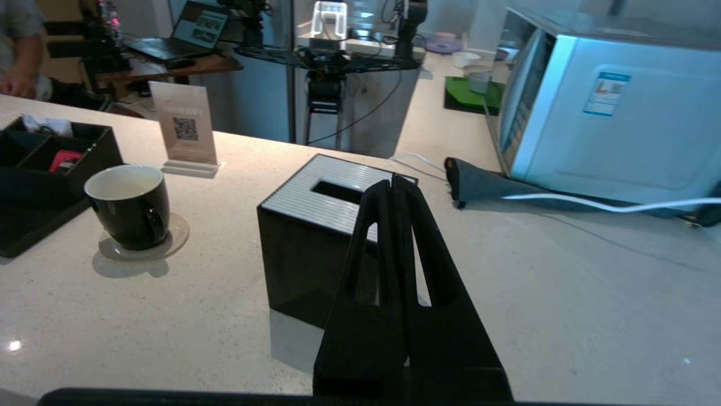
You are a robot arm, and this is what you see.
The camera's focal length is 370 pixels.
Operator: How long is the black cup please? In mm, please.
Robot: approx. 121mm
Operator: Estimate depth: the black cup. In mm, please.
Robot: approx. 448mm
